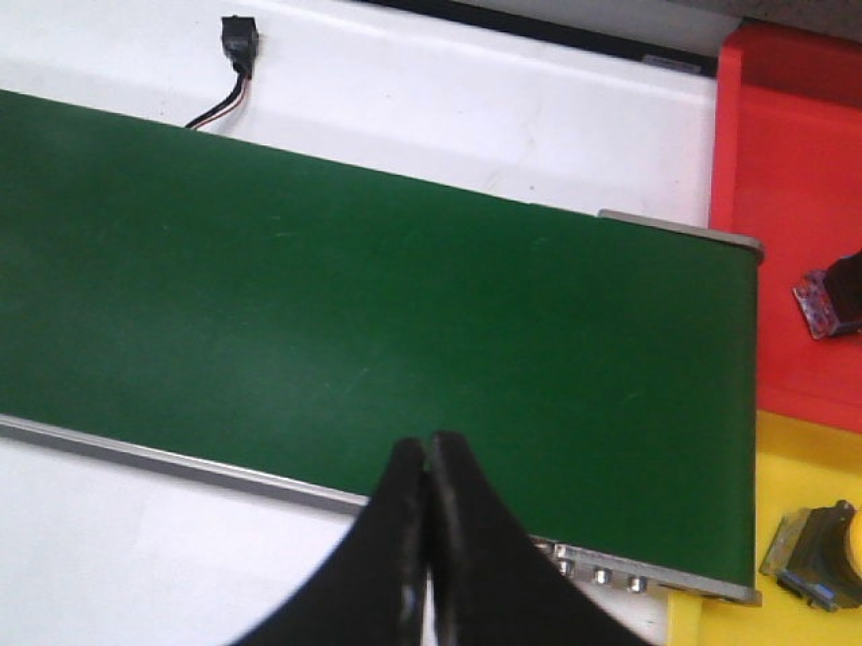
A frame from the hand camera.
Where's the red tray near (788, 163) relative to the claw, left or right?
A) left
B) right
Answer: B
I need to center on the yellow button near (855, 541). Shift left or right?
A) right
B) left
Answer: A
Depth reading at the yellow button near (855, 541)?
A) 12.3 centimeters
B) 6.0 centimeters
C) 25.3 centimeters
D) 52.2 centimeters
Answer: C
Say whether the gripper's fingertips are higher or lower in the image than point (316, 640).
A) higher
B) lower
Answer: A
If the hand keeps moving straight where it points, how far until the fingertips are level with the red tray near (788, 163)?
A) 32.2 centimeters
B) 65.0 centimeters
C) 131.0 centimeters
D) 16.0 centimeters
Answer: A
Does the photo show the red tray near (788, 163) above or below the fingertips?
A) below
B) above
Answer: B
